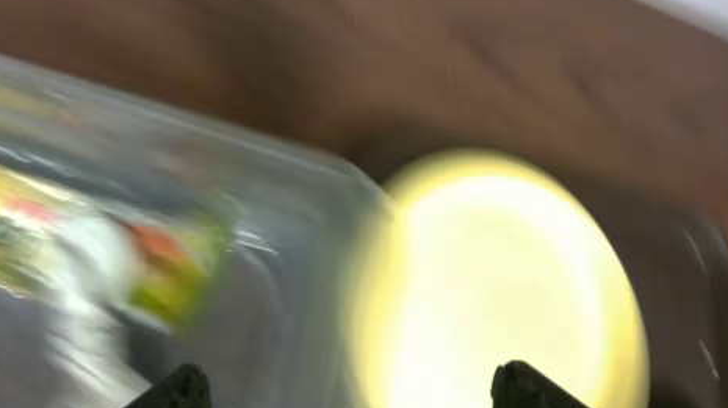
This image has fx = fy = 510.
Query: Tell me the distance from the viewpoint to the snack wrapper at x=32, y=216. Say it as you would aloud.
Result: Eight inches
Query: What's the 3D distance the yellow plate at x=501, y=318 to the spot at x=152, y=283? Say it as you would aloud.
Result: Seven inches
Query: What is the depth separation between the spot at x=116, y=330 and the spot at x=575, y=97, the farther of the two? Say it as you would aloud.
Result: Six inches
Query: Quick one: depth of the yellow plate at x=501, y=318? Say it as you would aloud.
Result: Twelve inches
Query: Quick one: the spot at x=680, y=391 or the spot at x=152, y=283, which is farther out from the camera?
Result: The spot at x=680, y=391
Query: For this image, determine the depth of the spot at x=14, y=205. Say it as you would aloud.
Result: Eight inches
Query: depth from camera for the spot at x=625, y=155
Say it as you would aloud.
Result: Fifteen inches
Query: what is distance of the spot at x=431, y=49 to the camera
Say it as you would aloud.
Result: Thirteen inches
